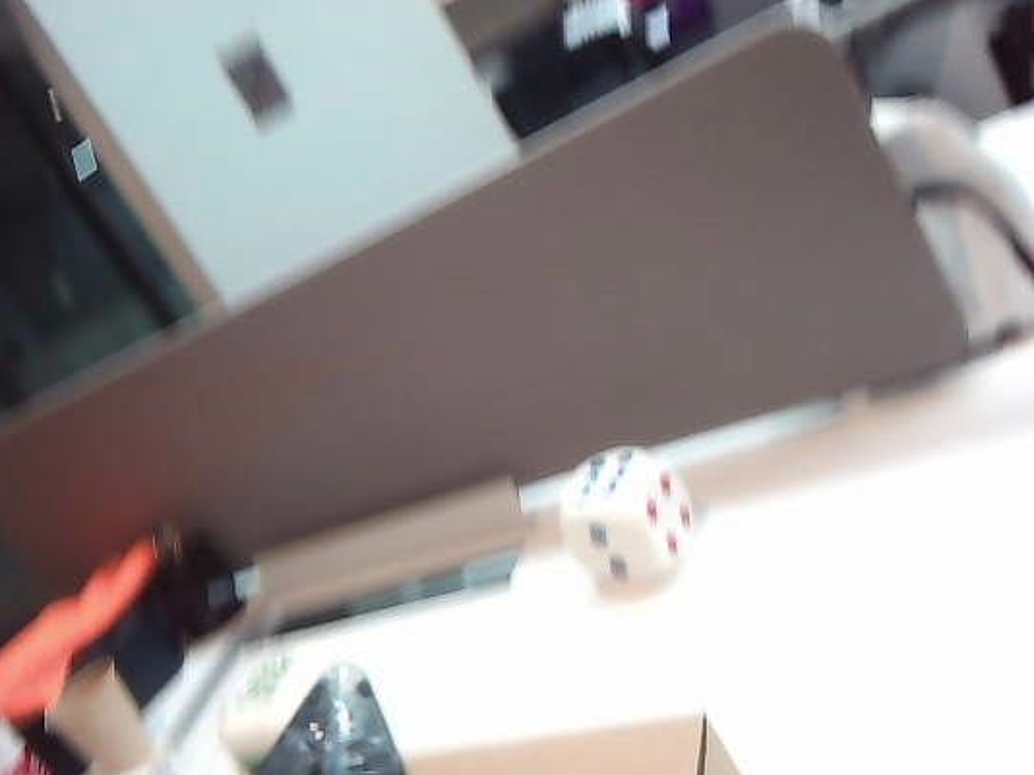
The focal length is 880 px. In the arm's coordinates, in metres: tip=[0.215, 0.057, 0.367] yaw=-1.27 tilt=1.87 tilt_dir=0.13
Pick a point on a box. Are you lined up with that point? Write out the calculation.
Box: pixel (674, 762)
Where the gripper would land, going straight down: below the image
Error right in the image ≈ -0.005 m
Error up in the image ≈ 0.305 m
Image right, in the arm's axes = (cos(yaw), sin(yaw)) = (cos(-1.27), sin(-1.27)) = (0.296, -0.955)
Image up, in the arm's axes = (-sin(yaw), cos(yaw)) = (0.955, 0.296)
Move = error right · image right + error up · image up = -0.005 · (0.296, -0.955) + 0.305 · (0.955, 0.296) = (0.290, 0.095) m
Goal = tip + move = (0.215, 0.057) + (0.290, 0.095) = (0.505, 0.152) m
Distance to move = √(0.290² + 0.095²) = 0.305 m
Lined up (within 0.02 m)? 0.305 ≥ 0.02, so no
